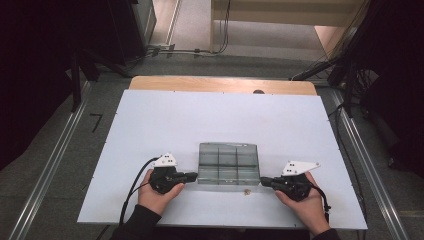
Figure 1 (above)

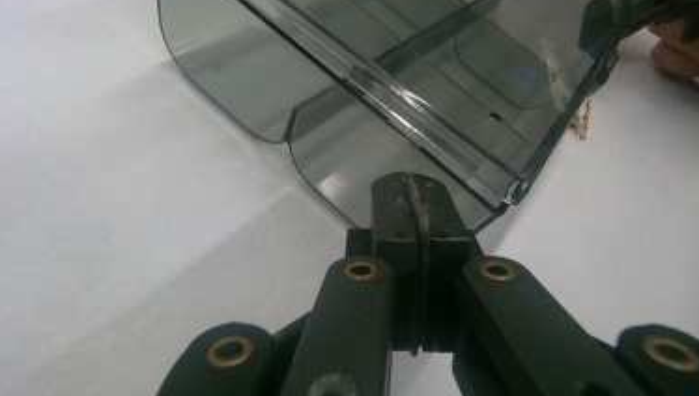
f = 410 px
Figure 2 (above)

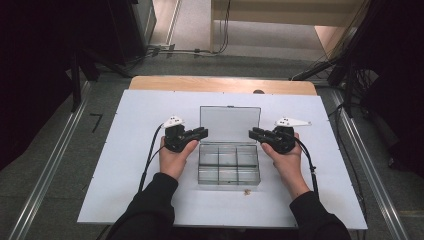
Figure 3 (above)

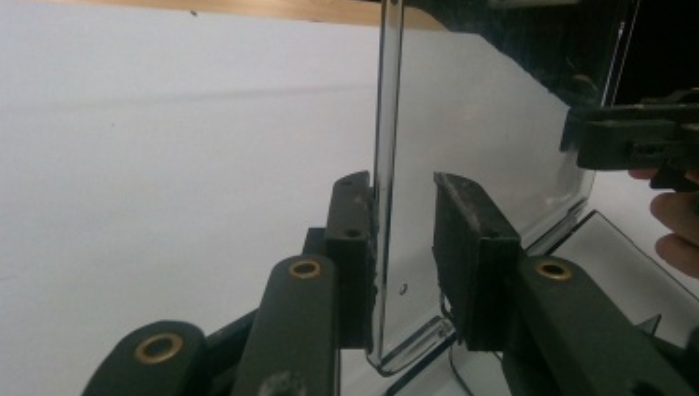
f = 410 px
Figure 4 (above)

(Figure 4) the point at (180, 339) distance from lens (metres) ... 0.06
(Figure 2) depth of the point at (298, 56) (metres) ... 0.11
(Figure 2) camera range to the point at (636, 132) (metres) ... 0.24
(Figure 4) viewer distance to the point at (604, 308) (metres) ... 0.06
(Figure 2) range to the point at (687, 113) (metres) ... 0.28
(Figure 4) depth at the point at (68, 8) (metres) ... 0.24
